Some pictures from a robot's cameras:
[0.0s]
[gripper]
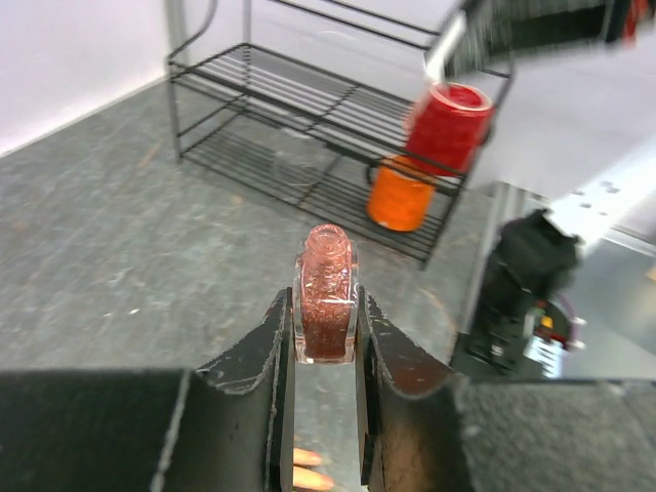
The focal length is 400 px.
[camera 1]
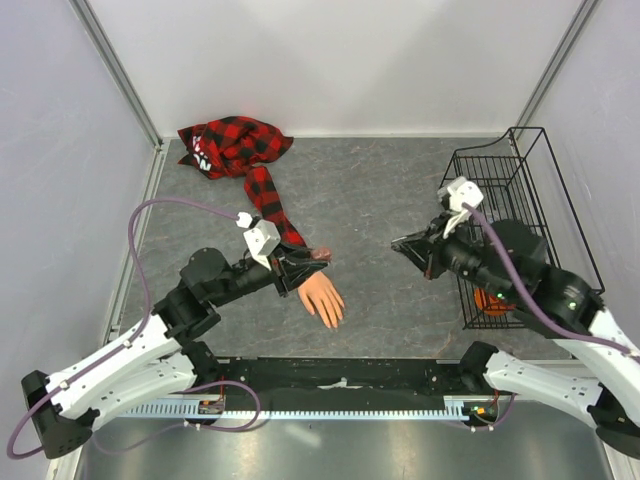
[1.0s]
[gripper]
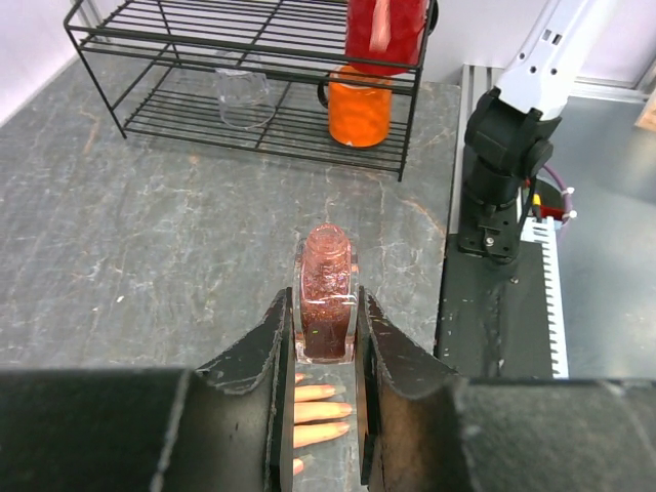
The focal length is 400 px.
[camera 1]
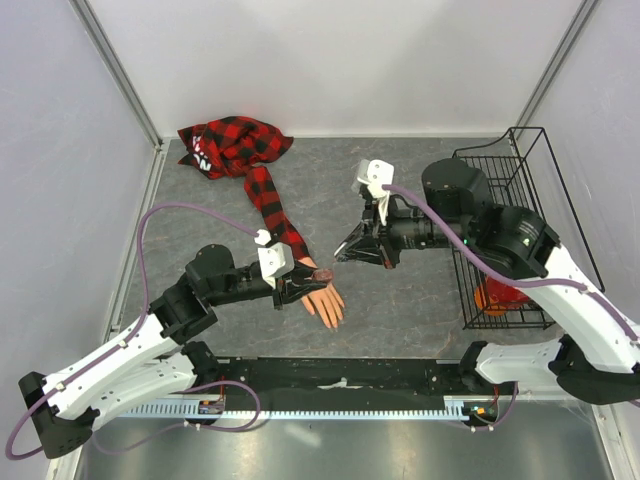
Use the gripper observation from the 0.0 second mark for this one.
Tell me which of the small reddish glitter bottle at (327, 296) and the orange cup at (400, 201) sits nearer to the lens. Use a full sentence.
From the camera's viewpoint, the closer of the small reddish glitter bottle at (327, 296) and the orange cup at (400, 201) is the small reddish glitter bottle.
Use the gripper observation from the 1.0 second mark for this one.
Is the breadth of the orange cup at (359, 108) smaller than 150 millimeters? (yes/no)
Yes
